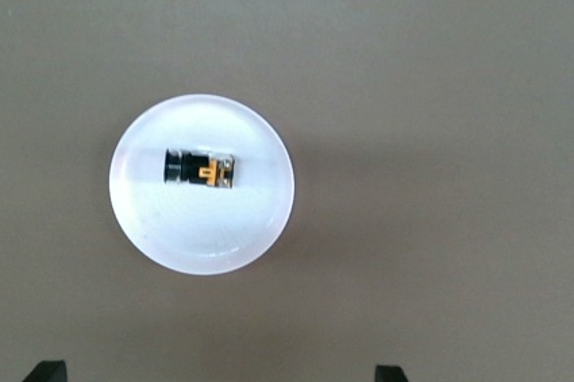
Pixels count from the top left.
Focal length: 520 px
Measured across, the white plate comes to 0.184 m.
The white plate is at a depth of 0.544 m.
